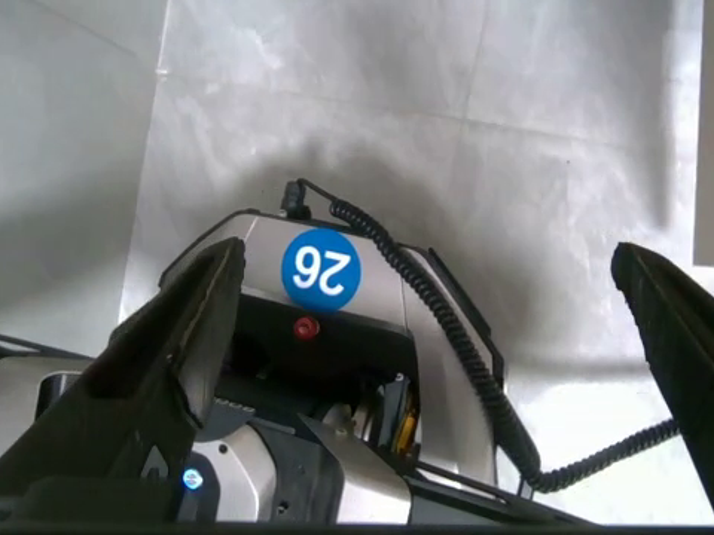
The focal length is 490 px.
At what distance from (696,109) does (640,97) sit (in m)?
0.08

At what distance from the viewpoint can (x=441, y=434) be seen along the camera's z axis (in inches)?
20.85

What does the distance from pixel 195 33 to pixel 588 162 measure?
0.69 meters

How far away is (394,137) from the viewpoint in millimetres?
773

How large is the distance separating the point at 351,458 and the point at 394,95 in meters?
0.58

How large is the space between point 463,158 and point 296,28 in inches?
13.82

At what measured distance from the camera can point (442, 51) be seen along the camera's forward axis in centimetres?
74.3

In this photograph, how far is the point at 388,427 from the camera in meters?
0.53

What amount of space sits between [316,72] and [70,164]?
1.321ft

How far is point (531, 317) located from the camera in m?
0.73

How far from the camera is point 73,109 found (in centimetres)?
75.3

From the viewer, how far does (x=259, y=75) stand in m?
0.83

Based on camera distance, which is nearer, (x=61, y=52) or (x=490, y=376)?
(x=490, y=376)

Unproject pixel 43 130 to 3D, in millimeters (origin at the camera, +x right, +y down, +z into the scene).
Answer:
(-439, -194, 721)

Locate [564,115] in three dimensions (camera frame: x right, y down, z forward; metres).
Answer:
(0.309, -0.227, 0.697)

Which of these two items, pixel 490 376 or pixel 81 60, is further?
pixel 81 60

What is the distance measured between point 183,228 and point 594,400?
0.75 meters

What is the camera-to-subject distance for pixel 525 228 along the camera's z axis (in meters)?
0.72

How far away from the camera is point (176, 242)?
35.62 inches

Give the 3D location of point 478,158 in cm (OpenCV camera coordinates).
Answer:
(18.8, -16.8, 73.7)

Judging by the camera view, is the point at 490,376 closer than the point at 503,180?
Yes
